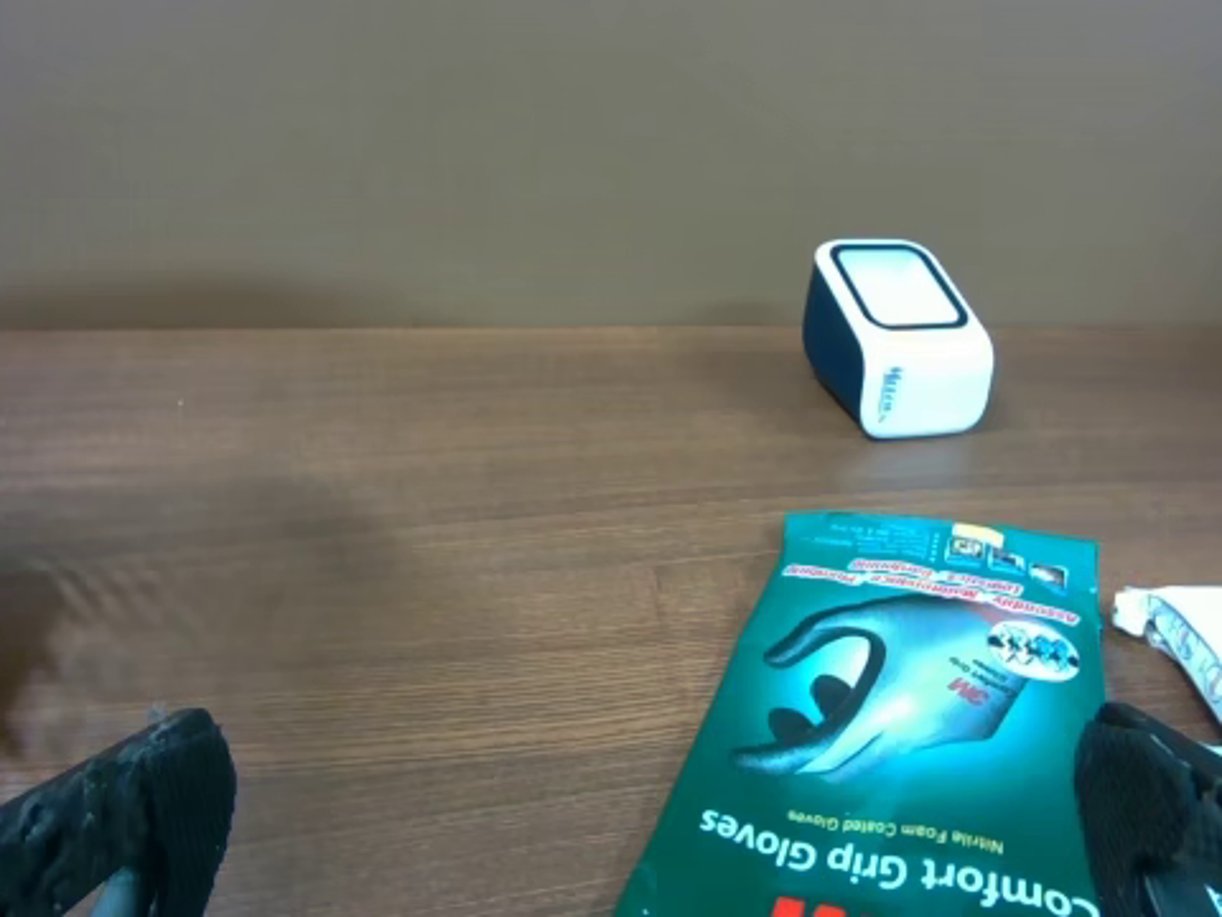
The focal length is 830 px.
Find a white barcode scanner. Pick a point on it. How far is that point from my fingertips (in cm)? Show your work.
Where the fingertips would meet: at (653, 753), depth ≈ 9.5 cm
White barcode scanner: at (897, 342), depth ≈ 48.6 cm
Forward = object depth − fingertip depth = 48.6 − 9.5 = 39.1 cm
Right of the fingertips ≈ 13.9 cm
Down from the fingertips ≈ -10.3 cm
Distance = √(forward² + right² + down²) = √(39.1² + 13.9² + (-10.3)²) = 42.8 cm
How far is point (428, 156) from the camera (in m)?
0.545
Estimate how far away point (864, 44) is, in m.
0.548
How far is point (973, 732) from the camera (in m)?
0.279
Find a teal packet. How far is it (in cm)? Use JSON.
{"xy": [874, 798], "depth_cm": 26.4}
